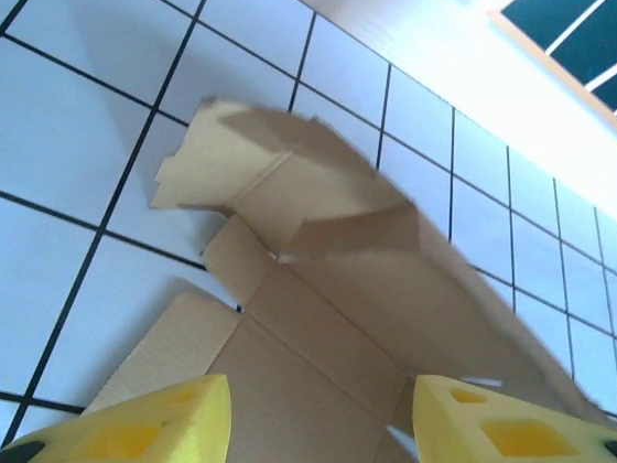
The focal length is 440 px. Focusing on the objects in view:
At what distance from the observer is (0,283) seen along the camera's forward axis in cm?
23.4

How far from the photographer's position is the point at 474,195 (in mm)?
487

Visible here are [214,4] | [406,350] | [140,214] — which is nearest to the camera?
[140,214]

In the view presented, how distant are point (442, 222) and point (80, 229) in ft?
1.078

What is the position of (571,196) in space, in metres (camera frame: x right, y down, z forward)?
(0.373, -0.049, 0.611)

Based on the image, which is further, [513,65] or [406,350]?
[513,65]

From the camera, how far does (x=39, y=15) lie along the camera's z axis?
0.962 feet

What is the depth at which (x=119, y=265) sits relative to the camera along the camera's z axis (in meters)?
0.269

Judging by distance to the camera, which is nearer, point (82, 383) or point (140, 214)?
point (82, 383)

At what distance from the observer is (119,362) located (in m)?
0.251

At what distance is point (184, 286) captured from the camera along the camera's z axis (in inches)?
11.25

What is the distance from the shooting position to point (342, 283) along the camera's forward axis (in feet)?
0.996

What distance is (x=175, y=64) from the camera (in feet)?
1.107

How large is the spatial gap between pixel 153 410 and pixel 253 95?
0.329 m

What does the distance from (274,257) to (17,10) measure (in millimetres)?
237

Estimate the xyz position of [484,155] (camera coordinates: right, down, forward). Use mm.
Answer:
(213, -91, 524)

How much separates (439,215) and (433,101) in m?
0.147

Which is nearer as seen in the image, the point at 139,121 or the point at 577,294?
the point at 139,121

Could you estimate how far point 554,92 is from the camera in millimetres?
480

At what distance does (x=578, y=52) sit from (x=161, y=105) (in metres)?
0.406

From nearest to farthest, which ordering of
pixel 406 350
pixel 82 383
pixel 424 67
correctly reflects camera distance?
pixel 82 383, pixel 406 350, pixel 424 67

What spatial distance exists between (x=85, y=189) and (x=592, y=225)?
64.7cm

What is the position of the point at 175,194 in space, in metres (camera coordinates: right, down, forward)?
(-0.086, -0.024, 0.285)
